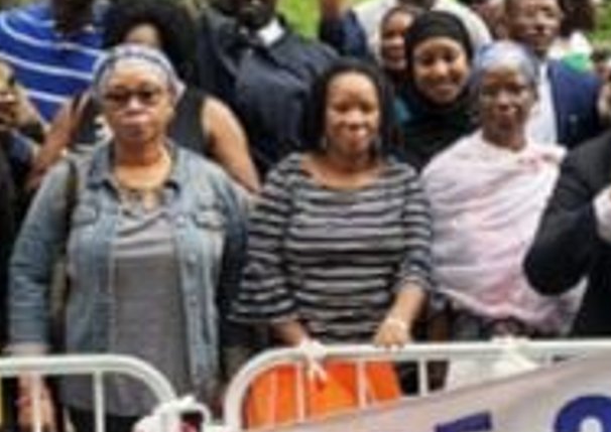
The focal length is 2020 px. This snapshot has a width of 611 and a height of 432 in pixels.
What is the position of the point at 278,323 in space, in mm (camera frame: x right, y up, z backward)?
(-70, -281, -5282)

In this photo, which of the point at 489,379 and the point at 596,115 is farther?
the point at 596,115

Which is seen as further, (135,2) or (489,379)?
(135,2)

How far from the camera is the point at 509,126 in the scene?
567cm

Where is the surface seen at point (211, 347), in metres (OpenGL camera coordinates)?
(-0.24, -0.34, -5.21)

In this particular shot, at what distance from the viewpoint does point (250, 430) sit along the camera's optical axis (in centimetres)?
481

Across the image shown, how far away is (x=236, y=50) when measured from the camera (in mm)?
6785

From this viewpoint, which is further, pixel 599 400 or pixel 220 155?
pixel 220 155

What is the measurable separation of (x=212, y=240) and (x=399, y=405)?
0.72 m

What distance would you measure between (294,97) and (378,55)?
1.82 feet

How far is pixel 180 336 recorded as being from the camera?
5154mm

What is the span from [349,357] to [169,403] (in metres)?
0.47

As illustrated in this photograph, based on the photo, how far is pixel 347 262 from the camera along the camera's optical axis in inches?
210

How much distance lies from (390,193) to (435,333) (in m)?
0.44

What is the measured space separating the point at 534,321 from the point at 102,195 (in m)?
1.23

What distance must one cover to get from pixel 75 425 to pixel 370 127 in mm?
1115

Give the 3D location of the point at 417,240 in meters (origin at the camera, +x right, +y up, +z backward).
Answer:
(0.30, -0.06, -5.38)

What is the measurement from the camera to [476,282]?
5.49m

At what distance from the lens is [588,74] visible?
6.95m

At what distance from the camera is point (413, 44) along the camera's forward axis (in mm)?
6182

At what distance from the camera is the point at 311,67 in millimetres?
6599
